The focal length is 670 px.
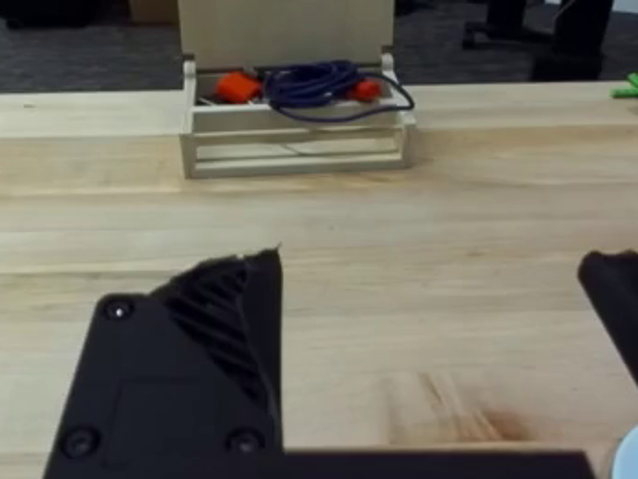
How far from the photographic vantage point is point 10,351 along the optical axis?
1.259 feet

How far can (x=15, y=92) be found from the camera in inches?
103.51

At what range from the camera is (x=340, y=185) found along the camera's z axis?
20.71 inches

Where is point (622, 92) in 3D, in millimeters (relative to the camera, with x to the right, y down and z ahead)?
(290, -141, 650)

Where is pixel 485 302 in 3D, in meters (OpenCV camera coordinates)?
(0.104, 0.039, 0.426)

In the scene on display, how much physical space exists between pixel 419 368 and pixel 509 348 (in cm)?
5.6

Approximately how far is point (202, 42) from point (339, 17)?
12.2 centimetres

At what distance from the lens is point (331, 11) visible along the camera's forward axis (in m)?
0.571

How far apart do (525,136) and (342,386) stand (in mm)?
325

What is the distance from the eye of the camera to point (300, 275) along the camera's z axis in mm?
443

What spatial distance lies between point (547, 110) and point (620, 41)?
2611 mm

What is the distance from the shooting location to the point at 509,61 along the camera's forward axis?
108.35 inches

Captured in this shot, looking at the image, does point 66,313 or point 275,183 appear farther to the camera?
point 275,183

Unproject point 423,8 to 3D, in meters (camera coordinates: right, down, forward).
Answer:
(0.503, -1.123, 3.227)

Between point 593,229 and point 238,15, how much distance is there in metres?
0.332

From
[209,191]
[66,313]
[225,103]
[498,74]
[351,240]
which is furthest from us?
[498,74]

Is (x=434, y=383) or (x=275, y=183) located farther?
(x=275, y=183)

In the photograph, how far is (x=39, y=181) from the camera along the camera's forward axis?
1.721 feet

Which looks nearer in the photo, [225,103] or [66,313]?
[66,313]

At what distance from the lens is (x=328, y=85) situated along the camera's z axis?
539mm

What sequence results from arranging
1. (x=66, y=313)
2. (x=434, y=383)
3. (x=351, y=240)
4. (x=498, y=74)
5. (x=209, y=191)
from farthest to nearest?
(x=498, y=74) > (x=209, y=191) > (x=351, y=240) > (x=66, y=313) > (x=434, y=383)

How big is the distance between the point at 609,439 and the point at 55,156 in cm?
45.8

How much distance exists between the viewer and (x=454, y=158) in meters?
0.560
